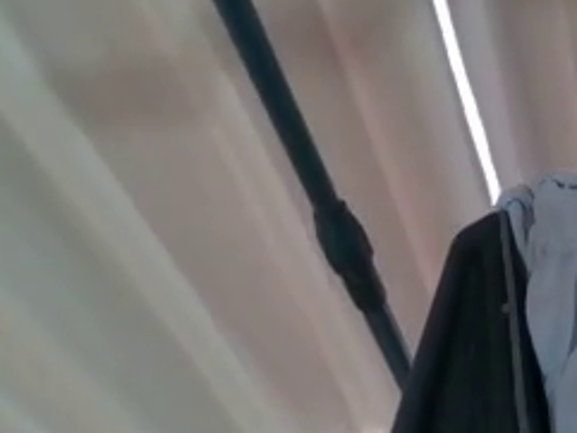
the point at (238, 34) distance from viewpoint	45.1 cm
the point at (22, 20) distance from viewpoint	81.0 cm
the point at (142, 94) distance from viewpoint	86.0 cm
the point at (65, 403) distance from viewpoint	127.3 cm
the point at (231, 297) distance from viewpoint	105.1 cm
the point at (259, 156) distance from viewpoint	86.5 cm
